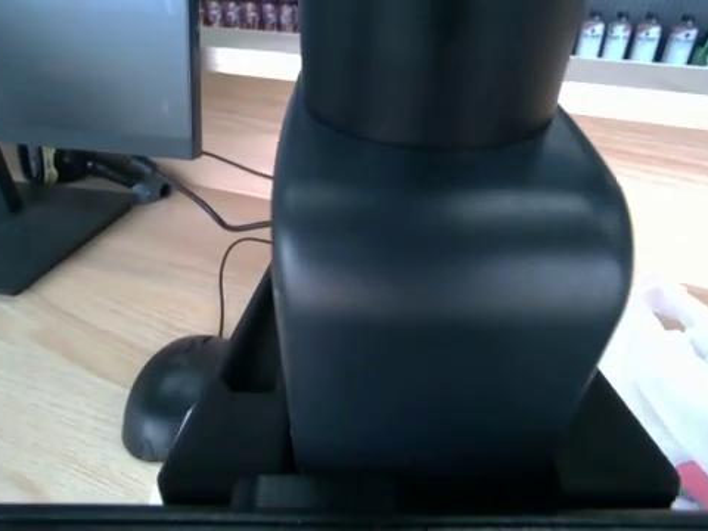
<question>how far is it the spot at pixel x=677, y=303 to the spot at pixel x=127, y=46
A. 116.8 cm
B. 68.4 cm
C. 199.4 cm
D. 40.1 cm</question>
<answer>D.</answer>
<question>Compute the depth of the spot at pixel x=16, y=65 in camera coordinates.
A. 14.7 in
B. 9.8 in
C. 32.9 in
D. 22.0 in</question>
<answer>A.</answer>
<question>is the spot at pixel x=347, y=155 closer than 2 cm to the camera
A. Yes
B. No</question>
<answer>B.</answer>
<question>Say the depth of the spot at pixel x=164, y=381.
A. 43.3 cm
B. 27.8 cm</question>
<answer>B.</answer>
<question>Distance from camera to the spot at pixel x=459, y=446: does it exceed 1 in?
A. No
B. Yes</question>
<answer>B.</answer>
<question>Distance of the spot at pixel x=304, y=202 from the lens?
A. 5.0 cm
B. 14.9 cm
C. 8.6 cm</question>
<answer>A.</answer>
